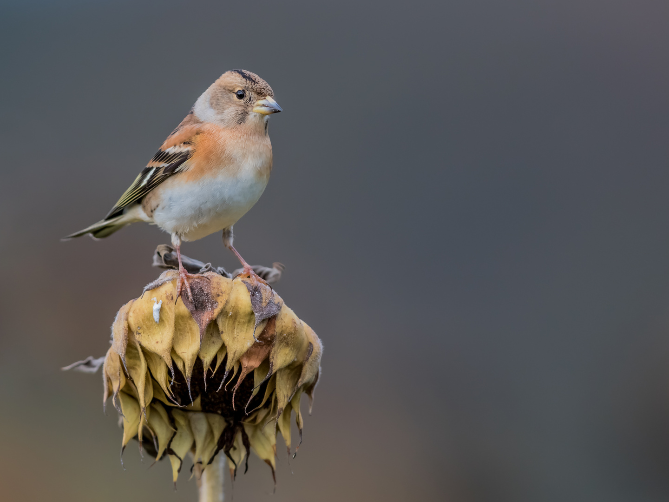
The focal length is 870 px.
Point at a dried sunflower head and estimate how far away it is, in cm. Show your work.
Location: (209, 371)
Edge pixels: (103, 369), (320, 369)
Span in the image = 320 − 103 = 217 px
True span ≈ 9.2 cm
Distance = focal length × true span ÷ span in the image = 870 × 9.2 ÷ 217 = 36.9 cm
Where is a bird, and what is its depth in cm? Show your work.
Location: (203, 170)
Edge pixels: (99, 238), (267, 83)
Span in the image = √((267 − 99)² + (238 − 83)²) = 229 px
True span ≈ 12.1 cm
Distance = focal length × true span ÷ span in the image = 870 × 12.1 ÷ 229 = 46.0 cm
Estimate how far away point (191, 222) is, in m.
0.441
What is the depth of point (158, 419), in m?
0.383
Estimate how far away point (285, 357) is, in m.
0.365
